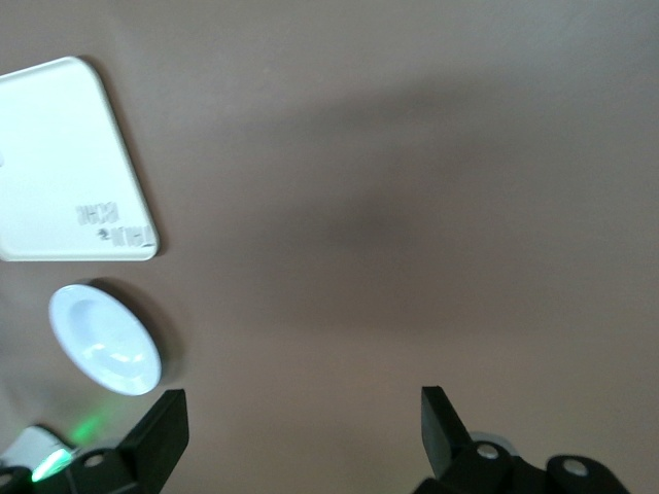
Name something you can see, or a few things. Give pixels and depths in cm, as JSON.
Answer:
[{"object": "plate", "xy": [106, 341], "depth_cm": 69.6}]

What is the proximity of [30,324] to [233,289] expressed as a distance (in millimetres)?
532

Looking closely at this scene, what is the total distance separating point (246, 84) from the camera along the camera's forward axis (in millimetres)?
414

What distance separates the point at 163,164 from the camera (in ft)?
1.625

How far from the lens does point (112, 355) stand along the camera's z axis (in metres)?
0.703

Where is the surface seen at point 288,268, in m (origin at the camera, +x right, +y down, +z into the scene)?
(-0.054, 0.024, 0.496)

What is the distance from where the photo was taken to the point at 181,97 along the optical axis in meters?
0.447

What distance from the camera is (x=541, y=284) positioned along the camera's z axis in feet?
1.288

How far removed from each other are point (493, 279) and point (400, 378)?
18.4 cm

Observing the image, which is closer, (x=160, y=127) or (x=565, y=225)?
(x=565, y=225)

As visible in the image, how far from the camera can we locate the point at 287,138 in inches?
16.65

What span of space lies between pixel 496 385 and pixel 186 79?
19.39 inches

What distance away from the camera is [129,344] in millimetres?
672

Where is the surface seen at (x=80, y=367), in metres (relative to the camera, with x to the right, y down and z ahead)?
(-0.502, 0.238, 0.788)

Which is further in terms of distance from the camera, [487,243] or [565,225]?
[487,243]

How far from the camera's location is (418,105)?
36.4 cm

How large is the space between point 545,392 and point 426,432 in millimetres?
377

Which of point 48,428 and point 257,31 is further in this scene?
point 48,428
